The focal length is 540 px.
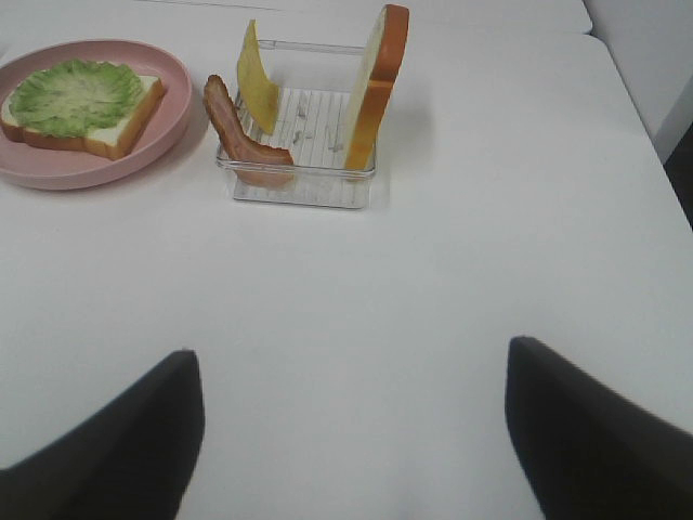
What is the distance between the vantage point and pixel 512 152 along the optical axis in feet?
1.75

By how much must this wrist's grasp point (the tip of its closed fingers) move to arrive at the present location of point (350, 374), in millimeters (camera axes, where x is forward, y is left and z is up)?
(257, -2, -62)

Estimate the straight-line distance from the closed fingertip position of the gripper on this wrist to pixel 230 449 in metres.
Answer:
0.26

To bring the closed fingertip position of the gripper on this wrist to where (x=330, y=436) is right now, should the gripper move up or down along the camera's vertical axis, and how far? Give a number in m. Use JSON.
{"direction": "down", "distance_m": 0.095}

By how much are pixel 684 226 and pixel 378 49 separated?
0.31 meters

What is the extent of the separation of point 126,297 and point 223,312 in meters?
0.08

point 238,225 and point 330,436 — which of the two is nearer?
point 330,436

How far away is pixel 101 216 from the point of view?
0.46 metres

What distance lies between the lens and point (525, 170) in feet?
1.70

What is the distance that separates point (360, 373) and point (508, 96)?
0.37 metres

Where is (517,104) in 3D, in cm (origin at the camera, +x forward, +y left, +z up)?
(58.3, -18.2, 14.5)

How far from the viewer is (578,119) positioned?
569 millimetres

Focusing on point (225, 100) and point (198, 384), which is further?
point (225, 100)

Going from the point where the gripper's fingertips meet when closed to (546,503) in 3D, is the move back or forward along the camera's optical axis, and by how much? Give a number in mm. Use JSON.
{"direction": "back", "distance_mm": 18}

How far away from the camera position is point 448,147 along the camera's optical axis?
1.755 ft

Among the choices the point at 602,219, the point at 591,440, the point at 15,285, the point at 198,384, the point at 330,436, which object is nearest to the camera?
the point at 591,440

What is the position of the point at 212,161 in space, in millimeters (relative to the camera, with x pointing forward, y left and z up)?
(510, 126, 73)

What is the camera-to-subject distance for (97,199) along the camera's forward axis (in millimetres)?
474

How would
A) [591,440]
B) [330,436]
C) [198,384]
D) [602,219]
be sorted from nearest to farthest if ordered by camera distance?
1. [591,440]
2. [198,384]
3. [330,436]
4. [602,219]

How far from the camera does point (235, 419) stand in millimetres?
355

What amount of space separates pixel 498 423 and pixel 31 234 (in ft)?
1.27

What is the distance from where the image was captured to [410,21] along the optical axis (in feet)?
2.24

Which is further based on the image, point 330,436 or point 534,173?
point 534,173

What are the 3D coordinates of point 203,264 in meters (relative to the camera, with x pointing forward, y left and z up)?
(0.434, 0.115, -0.020)

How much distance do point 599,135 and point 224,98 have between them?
1.222 ft

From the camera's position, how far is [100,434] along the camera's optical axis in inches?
3.26

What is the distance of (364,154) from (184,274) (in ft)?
0.59
